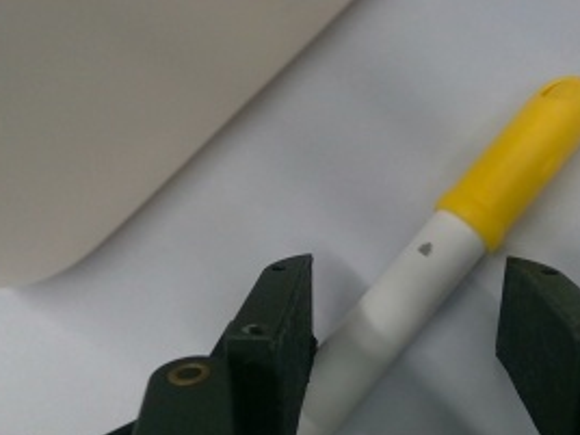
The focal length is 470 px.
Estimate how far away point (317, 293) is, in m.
0.120
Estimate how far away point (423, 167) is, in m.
0.125
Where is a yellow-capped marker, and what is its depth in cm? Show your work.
Position in the image: (494, 193)
Endpoints: (502, 134), (550, 174)
Size in the image = sqrt((550 - 502)^2 + (174 - 134)^2) = 62 px
Physical size ≈ 1.5 cm
Depth = focal length * physical size / size in the image = 470 * 1.5 / 62 = 11.4 cm
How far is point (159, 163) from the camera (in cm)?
11.8
